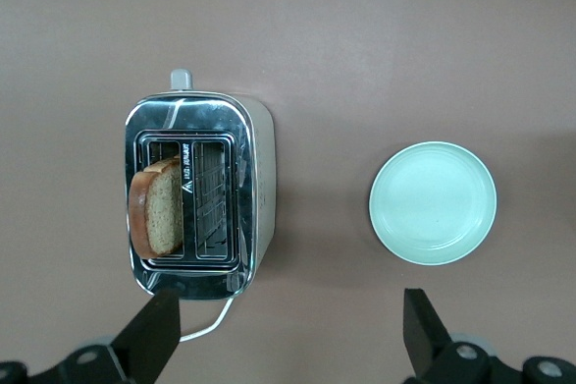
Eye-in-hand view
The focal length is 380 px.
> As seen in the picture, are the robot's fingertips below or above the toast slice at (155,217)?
In the picture, the robot's fingertips are below the toast slice at (155,217).
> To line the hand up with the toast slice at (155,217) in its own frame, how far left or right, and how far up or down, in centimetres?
Move the gripper 16.6 cm left and 3.0 cm down.
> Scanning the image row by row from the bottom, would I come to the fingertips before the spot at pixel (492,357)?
No.
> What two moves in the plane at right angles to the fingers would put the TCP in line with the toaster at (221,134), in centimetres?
Shift it 9.8 cm left and 6.0 cm up.
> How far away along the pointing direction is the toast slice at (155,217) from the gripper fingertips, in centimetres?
Approximately 24.6 cm.
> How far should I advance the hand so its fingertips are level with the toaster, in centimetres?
27.0 cm or so.
